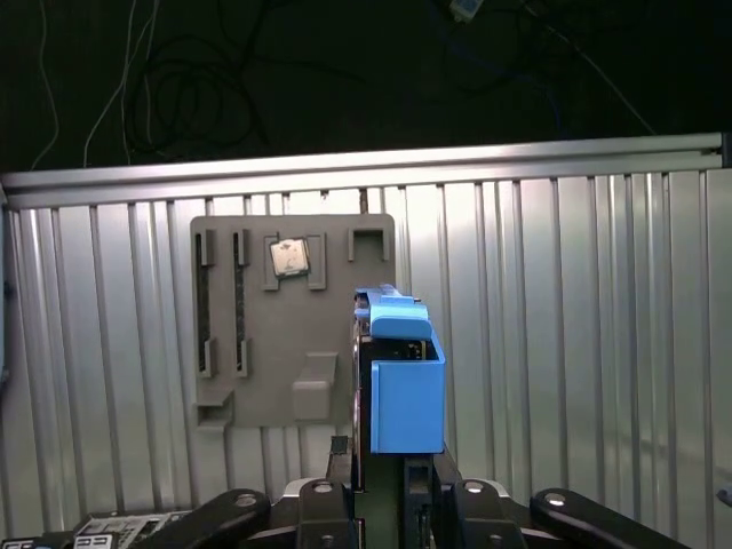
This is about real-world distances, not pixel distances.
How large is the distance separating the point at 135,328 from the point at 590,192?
0.498m

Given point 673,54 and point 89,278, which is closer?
point 89,278

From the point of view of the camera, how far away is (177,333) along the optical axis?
47.1cm

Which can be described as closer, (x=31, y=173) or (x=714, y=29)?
(x=31, y=173)

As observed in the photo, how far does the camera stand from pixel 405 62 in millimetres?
1287

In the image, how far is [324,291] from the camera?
1.514 feet

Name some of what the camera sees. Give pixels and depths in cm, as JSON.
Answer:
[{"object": "disk", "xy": [403, 383], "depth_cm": 11.7}, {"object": "small square chip", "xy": [288, 257], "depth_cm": 44.8}, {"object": "grey parts holder", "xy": [292, 332], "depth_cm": 46.4}]

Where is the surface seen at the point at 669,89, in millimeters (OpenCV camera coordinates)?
(893, -562, 1315)

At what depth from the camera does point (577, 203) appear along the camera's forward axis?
0.472 metres

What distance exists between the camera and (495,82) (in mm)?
1298

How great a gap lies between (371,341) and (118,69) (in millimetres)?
1485

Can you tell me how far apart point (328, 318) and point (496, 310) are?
17.6cm

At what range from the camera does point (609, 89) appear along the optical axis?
1.310 metres

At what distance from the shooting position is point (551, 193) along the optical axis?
0.471 meters

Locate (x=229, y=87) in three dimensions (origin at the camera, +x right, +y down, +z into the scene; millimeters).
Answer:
(-389, -550, 1279)

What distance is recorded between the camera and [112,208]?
1.519 feet

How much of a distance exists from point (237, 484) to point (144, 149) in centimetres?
112.2
